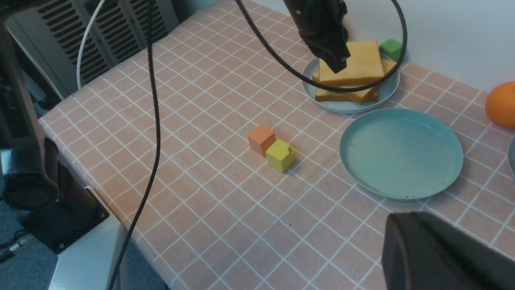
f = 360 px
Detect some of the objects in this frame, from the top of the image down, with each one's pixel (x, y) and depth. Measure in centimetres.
green block: [392, 48], 73.4 cm
bread slice: [364, 67], 70.3 cm
gray plate: [388, 88], 70.1 cm
bread slice: [370, 95], 67.6 cm
orange block: [260, 139], 61.9 cm
green plate: [395, 154], 60.6 cm
yellow block: [280, 156], 59.2 cm

